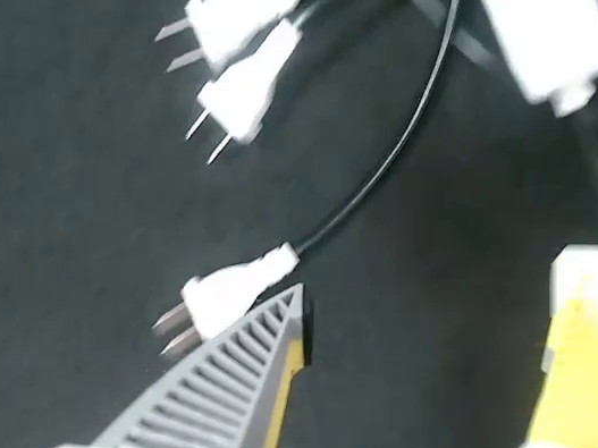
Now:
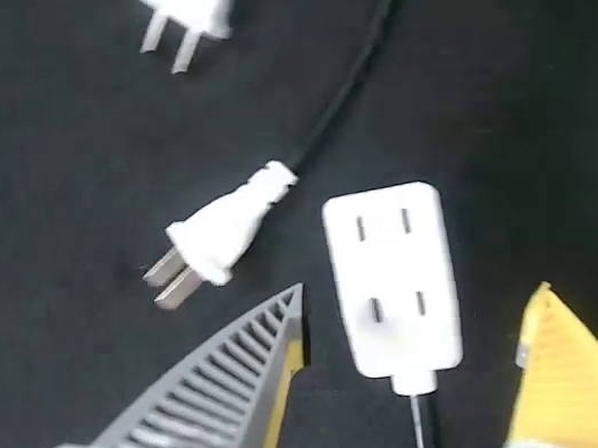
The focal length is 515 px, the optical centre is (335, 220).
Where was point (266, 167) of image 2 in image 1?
[280, 246]
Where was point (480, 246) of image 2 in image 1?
[437, 334]
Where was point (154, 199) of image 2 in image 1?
[178, 256]
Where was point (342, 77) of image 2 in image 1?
[347, 183]
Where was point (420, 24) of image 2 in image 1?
[415, 152]
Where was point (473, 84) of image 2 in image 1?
[449, 207]
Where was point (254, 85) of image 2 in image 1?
[276, 177]
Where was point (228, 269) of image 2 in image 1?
hidden
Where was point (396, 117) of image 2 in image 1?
[386, 222]
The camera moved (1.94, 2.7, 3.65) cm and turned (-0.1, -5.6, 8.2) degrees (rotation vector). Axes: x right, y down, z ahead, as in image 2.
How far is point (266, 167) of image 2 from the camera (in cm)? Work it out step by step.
In image 1: (280, 246)
Lens distortion: small
With the camera's turn undone = (280, 246) rotated by (0.1, 5.6, -8.2) degrees = (335, 249)
Parallax in y = 249 - 167 = 82 px
Pixels from centre = 249 - 220 = 29 px
Depth = (focal length * move down - pixels from centre * move ahead) / parallax = (515 * 2.7 - 29 * 3.65) / 82 = (1390.5 - 105.85) / 82 = 1284.65 / 82 = 15.7 cm
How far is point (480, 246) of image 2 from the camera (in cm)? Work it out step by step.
In image 1: (437, 334)
Lens distortion: small
With the camera's turn undone = (437, 334) rotated by (0.1, 5.6, -8.2) degrees = (506, 316)
Parallax in y = 316 - 246 = 70 px
Pixels from centre = 316 - 220 = 96 px
Depth = (focal length * move down - pixels from centre * move ahead) / parallax = (515 * 2.7 - 96 * 3.65) / 70 = (1390.5 - 350.4) / 70 = 1040.1 / 70 = 14.9 cm
